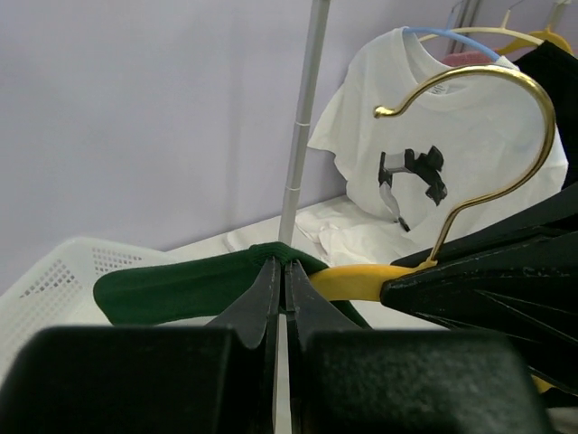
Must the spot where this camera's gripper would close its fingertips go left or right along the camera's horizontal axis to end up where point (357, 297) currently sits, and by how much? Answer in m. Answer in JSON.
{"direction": "right", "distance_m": 0.032}

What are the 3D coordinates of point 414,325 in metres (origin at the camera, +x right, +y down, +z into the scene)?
(0.234, 0.197, 0.659)

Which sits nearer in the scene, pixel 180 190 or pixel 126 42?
pixel 126 42

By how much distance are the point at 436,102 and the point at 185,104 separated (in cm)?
41.2

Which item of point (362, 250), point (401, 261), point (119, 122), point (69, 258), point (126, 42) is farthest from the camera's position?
point (362, 250)

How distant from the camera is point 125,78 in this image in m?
0.532

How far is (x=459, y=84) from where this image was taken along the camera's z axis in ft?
1.686

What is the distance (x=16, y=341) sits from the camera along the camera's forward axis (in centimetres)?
54.9

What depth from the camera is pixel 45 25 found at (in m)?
0.450

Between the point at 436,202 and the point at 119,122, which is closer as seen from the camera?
the point at 119,122

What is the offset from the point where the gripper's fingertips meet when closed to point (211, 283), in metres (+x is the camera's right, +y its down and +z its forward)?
(-0.039, 0.014, 0.035)

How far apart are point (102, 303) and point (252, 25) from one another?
51.2cm

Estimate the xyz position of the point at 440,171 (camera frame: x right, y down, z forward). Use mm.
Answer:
(251, -82, 586)

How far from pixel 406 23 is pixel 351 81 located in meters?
0.188

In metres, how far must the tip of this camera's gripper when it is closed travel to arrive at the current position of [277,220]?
0.722

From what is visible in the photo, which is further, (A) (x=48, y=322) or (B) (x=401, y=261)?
(A) (x=48, y=322)

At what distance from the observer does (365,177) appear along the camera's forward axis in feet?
2.539

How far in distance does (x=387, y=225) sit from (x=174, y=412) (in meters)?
0.812

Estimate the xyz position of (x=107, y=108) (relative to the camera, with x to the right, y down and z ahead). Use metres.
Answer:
(-0.285, -0.174, 0.544)

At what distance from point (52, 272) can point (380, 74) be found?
2.225 ft

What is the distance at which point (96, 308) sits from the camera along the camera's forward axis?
0.644m

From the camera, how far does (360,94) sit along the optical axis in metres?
0.688

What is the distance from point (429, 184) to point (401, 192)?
0.069 metres

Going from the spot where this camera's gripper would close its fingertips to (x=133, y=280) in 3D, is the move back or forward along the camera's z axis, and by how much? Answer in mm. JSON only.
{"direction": "forward", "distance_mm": 69}

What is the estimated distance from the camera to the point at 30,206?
57.3 centimetres

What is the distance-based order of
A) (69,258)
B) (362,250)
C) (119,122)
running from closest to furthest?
(119,122) < (69,258) < (362,250)

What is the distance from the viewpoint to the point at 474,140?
502mm
